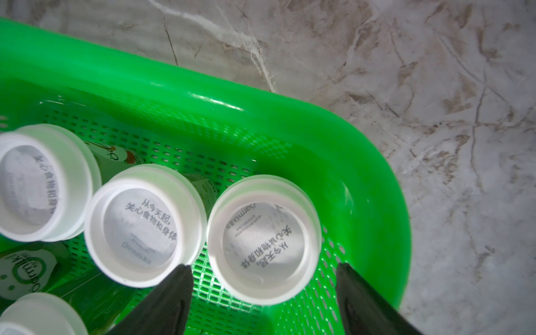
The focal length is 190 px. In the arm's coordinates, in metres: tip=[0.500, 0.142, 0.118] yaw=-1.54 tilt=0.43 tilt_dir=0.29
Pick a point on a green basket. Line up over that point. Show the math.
Green basket: pixel (276, 129)
Where the gripper would land: (268, 254)
Gap right in the picture ~ 0.005 m
Gap up in the picture ~ 0.067 m
Picture right, in the arm's axes = (cos(yaw), sin(yaw)) = (cos(-1.54), sin(-1.54)) = (0.031, -1.000)
Picture up, in the arm's axes = (-sin(yaw), cos(yaw)) = (1.000, 0.031)
Move = gap right * picture right + gap up * picture up = 0.005 * (0.031, -1.000) + 0.067 * (1.000, 0.031) = (0.067, -0.003) m
Target = tip + move = (0.500, 0.142) + (0.067, -0.003) = (0.567, 0.139) m
Length of the move = sqrt(0.067**2 + (-0.003)**2) = 0.067 m
Lined up before moving (within 0.02 m)? 0.067 >= 0.02, so no
